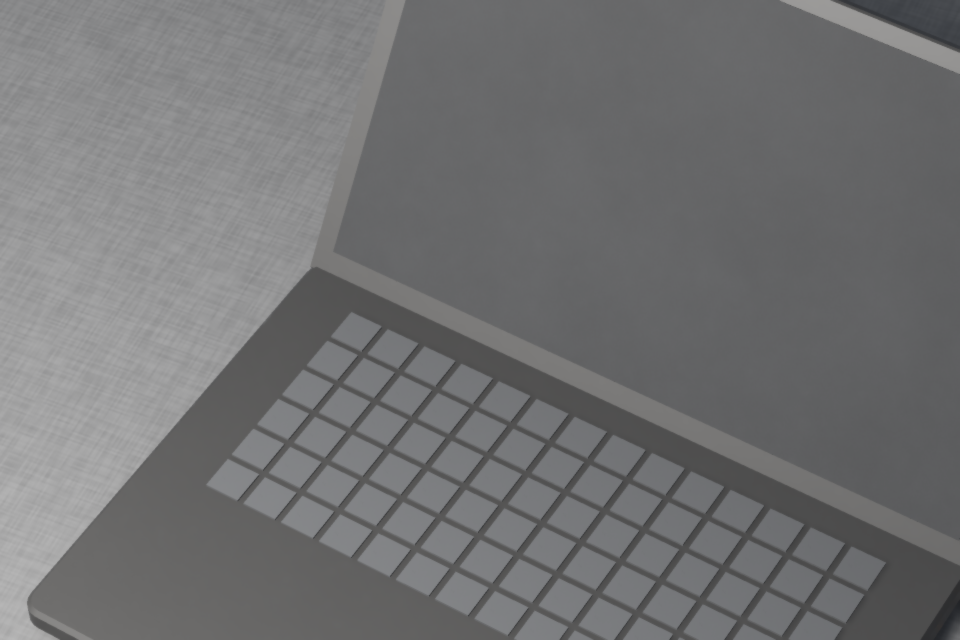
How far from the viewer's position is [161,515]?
143.7 centimetres

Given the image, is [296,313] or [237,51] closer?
[296,313]

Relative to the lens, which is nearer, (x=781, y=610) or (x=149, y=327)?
(x=781, y=610)

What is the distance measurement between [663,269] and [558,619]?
0.16 m

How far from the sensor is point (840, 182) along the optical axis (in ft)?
4.60

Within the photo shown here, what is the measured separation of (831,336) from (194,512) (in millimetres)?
275

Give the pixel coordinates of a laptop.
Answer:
[585,350]

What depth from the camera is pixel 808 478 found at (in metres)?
1.44

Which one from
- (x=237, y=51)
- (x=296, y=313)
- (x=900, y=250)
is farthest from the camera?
(x=237, y=51)

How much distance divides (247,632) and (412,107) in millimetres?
245

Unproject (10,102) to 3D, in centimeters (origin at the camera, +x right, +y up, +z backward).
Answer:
(-22.0, 10.2, -161.0)

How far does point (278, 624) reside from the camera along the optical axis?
139.9 cm

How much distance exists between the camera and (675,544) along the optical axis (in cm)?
142.1

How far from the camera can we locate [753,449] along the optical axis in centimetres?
144.4

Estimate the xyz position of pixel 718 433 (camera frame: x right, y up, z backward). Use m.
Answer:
(0.101, -0.048, -1.450)

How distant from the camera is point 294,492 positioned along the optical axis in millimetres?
1442

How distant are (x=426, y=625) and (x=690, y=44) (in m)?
0.26

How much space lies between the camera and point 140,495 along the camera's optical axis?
144.4 centimetres
